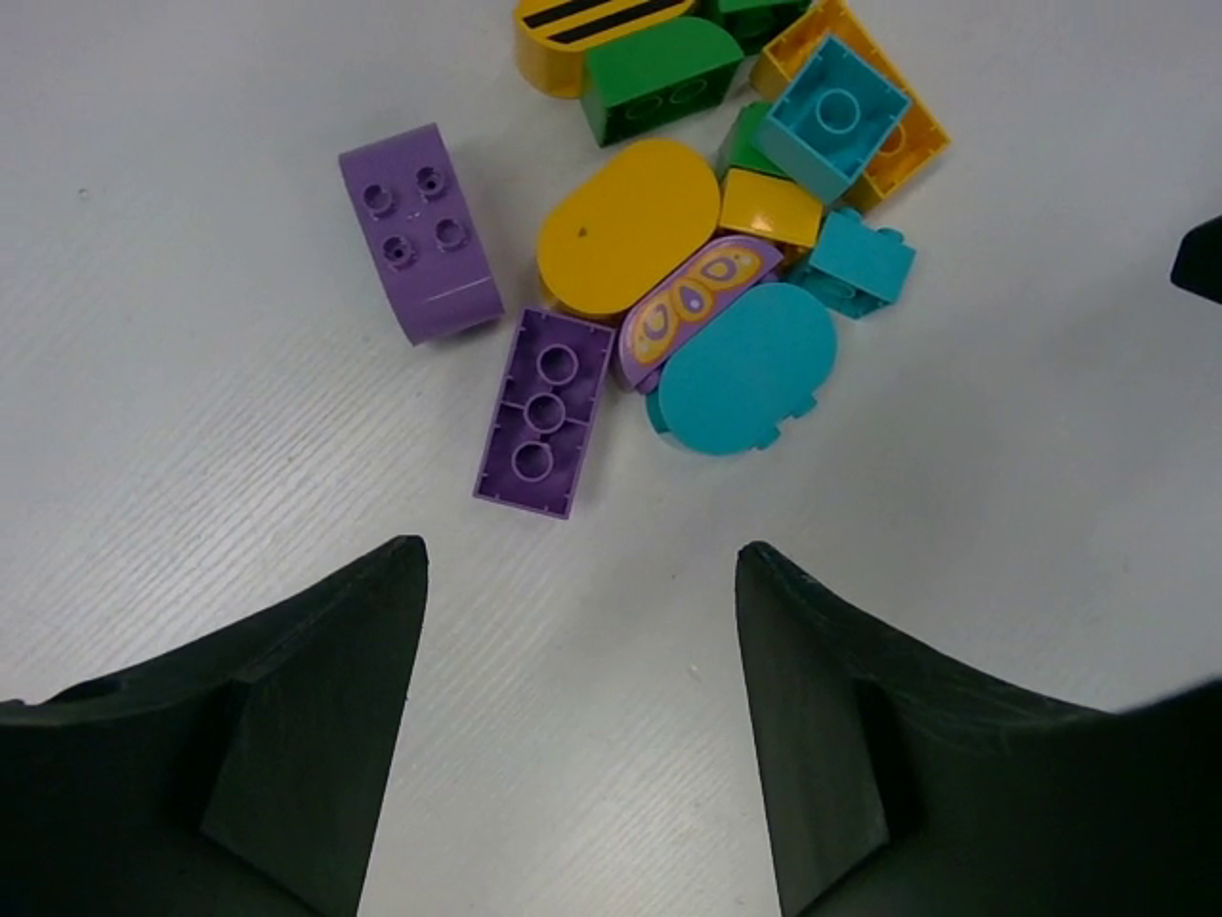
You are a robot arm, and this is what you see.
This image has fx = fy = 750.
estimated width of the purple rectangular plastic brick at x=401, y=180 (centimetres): 3.1
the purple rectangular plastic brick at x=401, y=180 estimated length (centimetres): 5.8
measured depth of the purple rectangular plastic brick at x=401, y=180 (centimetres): 21.7
